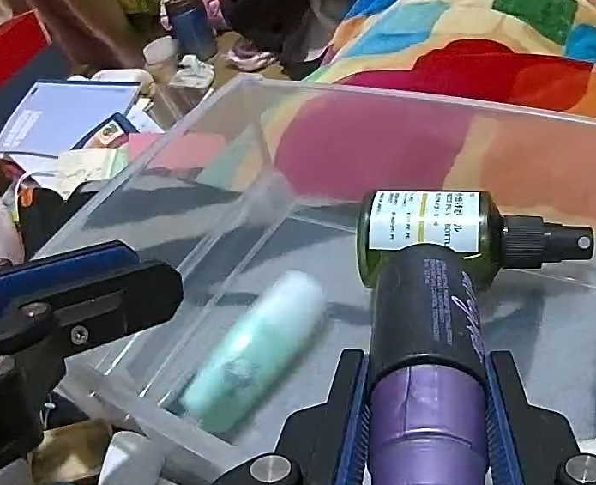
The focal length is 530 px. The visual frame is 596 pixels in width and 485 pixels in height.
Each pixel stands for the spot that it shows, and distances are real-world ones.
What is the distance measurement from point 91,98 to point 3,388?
0.858m

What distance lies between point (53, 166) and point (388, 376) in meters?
0.790

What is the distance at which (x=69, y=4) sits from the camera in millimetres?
1581

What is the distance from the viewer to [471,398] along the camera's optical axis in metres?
0.093

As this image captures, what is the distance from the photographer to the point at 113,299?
13.6cm

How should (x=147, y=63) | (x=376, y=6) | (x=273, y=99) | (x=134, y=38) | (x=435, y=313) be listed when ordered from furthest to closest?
(x=134, y=38), (x=147, y=63), (x=376, y=6), (x=273, y=99), (x=435, y=313)

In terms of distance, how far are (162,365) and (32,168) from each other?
67.9 cm

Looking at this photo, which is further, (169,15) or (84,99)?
(169,15)

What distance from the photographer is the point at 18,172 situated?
80.1 centimetres

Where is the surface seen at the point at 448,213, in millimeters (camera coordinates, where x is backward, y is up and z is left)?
(-194, 11, -57)

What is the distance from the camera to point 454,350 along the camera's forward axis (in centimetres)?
10.0

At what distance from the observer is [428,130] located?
0.212 m

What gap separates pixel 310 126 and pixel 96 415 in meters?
0.162

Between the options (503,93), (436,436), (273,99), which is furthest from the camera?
(503,93)

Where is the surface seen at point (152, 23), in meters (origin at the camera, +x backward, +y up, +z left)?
(-1.810, 0.794, 0.576)

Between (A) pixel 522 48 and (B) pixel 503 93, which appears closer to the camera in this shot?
(B) pixel 503 93

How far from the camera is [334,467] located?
0.265ft

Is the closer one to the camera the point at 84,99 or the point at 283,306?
the point at 283,306

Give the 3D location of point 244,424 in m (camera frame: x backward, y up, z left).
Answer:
(-0.199, -0.070, 0.023)

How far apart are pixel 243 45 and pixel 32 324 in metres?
1.003

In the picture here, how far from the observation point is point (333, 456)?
0.083 m

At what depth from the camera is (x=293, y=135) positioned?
10.25 inches

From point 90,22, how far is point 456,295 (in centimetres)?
188.9
